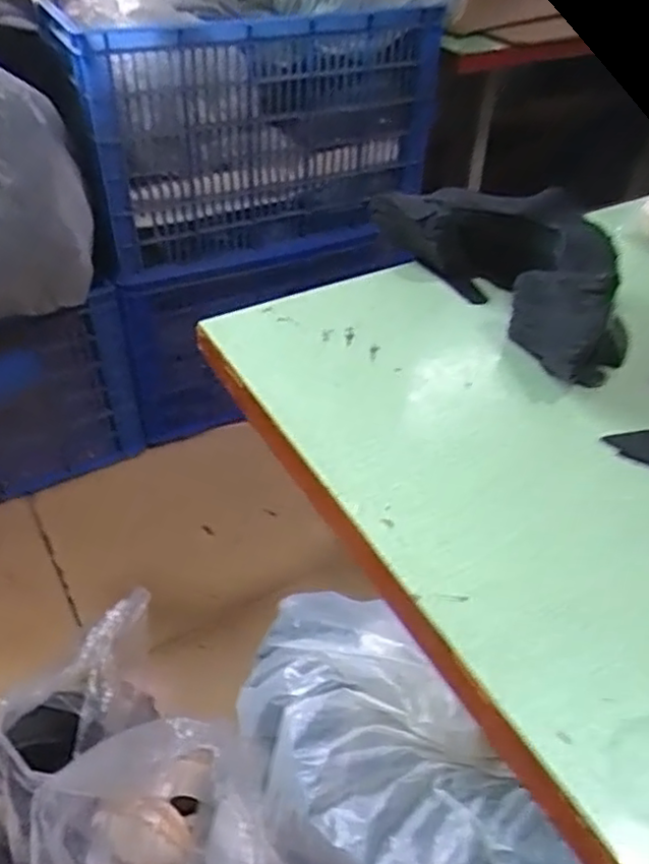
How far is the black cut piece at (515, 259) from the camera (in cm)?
59.8
